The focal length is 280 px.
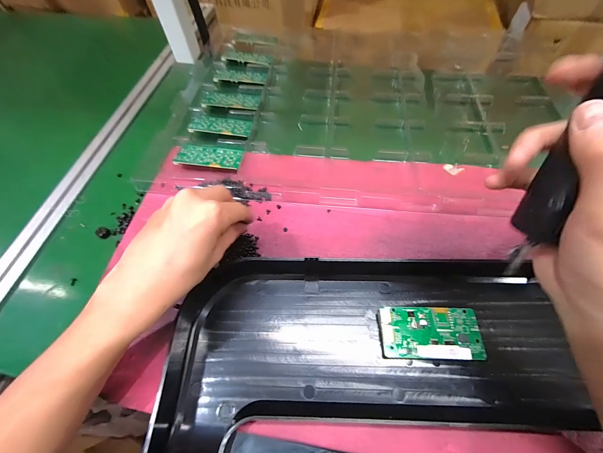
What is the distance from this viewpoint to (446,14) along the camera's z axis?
0.892m

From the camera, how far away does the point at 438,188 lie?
360 millimetres

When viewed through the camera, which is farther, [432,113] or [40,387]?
[432,113]

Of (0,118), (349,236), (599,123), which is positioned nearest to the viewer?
(599,123)

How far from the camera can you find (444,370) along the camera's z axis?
267 mm

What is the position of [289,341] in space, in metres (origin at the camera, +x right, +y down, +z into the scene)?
(-0.012, 0.117, 0.284)

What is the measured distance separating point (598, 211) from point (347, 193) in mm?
252

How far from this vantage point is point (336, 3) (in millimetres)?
920

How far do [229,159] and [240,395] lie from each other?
0.291 metres

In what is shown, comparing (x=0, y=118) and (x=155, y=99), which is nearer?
(x=155, y=99)

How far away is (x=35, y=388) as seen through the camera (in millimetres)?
198

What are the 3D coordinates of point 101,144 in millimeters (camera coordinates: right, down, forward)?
(-323, -132, 451)

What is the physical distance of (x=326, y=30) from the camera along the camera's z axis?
2.828ft

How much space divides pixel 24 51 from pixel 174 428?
1127 millimetres

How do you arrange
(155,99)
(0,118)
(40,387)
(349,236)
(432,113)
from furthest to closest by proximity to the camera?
(0,118) → (155,99) → (432,113) → (349,236) → (40,387)

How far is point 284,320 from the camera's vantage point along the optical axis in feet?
0.965

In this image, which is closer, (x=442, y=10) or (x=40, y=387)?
(x=40, y=387)

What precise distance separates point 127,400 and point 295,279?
199mm

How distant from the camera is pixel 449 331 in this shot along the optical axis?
275mm

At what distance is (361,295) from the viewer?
304mm

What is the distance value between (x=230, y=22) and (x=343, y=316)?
965mm

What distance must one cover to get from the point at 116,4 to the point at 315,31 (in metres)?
0.614

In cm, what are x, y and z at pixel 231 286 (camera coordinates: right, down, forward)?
(-7.8, 6.6, 30.9)
